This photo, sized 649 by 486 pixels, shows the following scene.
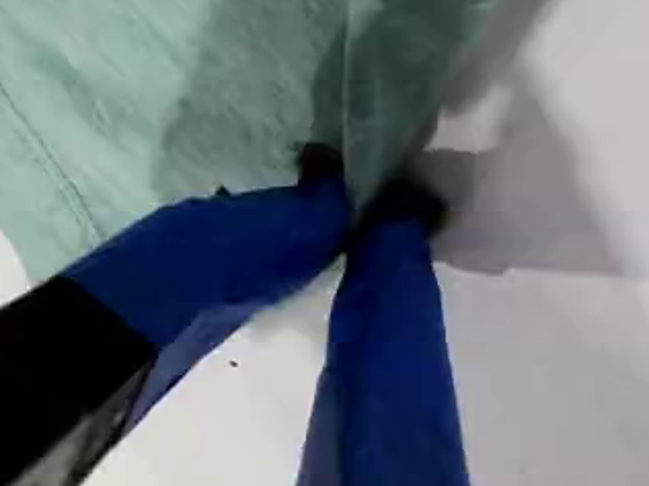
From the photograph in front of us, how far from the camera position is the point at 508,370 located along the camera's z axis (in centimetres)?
14.4

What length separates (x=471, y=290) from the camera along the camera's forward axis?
14.2 cm

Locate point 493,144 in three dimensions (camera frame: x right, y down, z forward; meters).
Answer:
(0.022, -0.013, 0.130)

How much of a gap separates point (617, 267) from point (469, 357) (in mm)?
28

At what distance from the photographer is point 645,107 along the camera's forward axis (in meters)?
0.119

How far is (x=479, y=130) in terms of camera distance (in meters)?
0.130

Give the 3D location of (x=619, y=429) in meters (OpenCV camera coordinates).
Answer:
(0.042, 0.026, 0.140)

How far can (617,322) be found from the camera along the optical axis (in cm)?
13.3

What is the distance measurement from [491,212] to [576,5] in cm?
3.0

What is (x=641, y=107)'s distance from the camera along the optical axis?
11.9 cm

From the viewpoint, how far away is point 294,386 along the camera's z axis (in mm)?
166

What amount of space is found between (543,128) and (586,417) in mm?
44

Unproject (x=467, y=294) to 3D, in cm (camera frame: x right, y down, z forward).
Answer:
(2.0, 0.7, 14.2)

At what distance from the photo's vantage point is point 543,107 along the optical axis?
12.5 cm

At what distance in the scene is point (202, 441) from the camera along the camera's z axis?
183 mm
